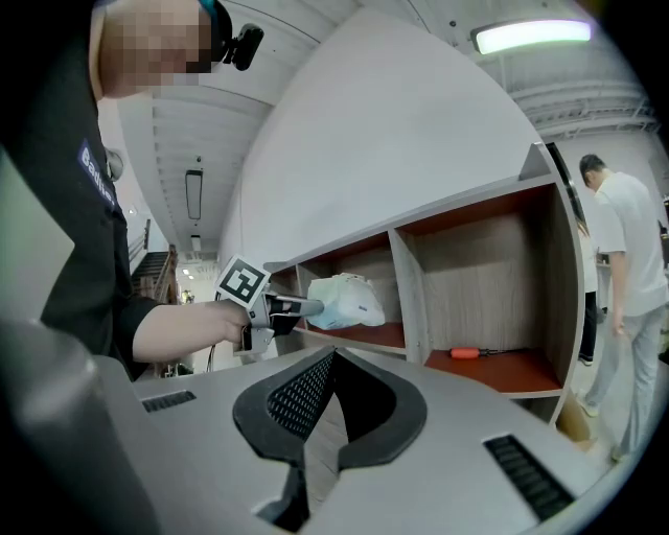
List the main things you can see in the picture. There is a person in a dark shirt holding a device with a black-and-white square marker, a pale bag-like item, a shelving unit, a red-handled tool, a person in a white T-shirt, a ceiling light and a black and grey gripper in the foreground.
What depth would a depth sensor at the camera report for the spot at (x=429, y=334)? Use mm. 298 millimeters from the camera.
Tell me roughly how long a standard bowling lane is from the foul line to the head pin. It is about 18 metres, or 60 feet, long.
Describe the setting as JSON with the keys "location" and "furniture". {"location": "indoors, in a large room with a white ceiling", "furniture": "shelving unit with open compartments"}
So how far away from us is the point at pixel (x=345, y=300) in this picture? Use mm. Roughly 285 millimeters.
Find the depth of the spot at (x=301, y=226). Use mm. The depth is 679 millimeters.
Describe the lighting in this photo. The scene is brightly lit indoors, with a glowing ceiling light at the upper right and dark corners around the frame.
